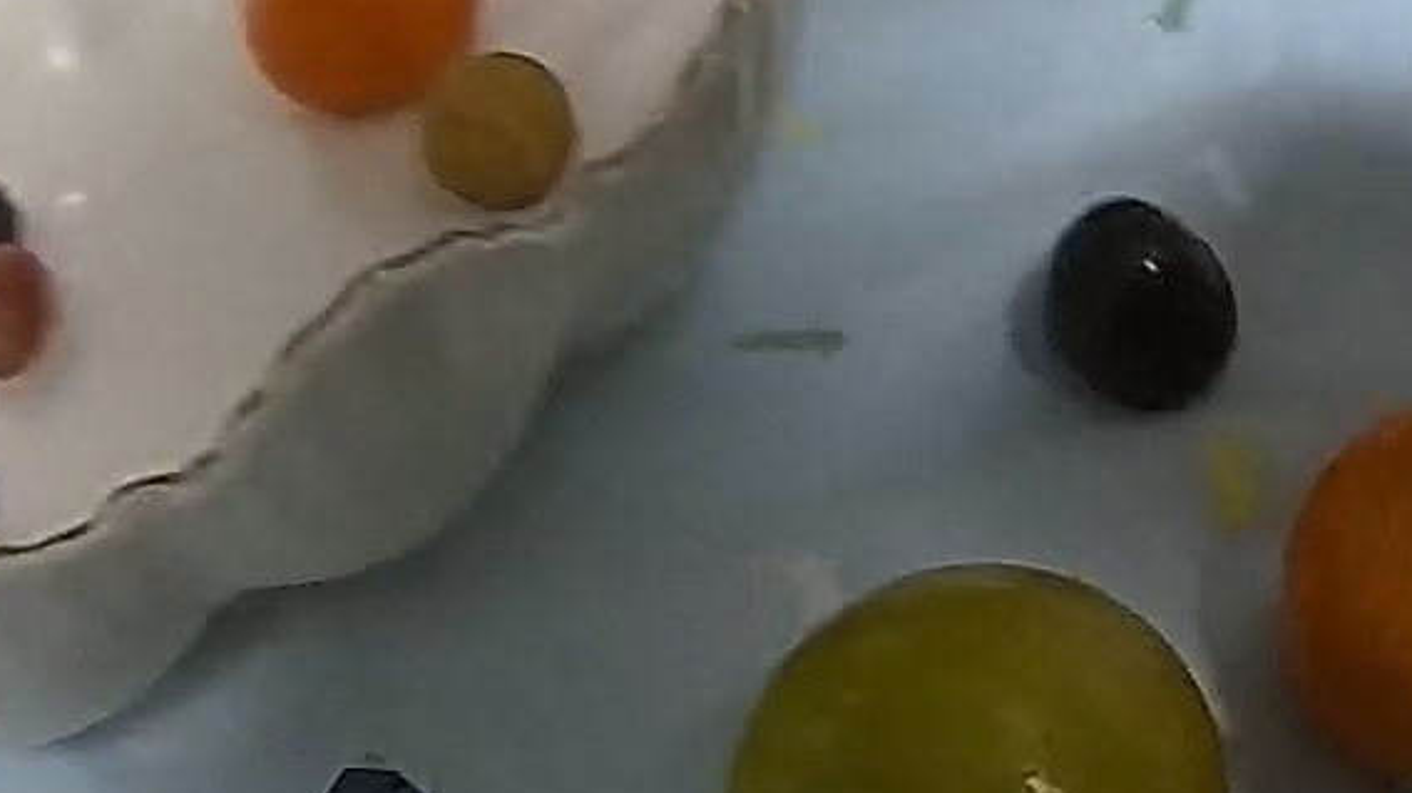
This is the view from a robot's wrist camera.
- If the camera image is displayed rotated a half-turn, which side, right or left, would the dark plum be on relative to the yellowish fruit @ (495, 125)?
- Left.
- If a box is put right beside the yellowish fruit @ (495, 125) on its right-hand side in the picture, is it horizontally closer to the dark plum than the yellowish fruit @ (495, 125) is?
- Yes.
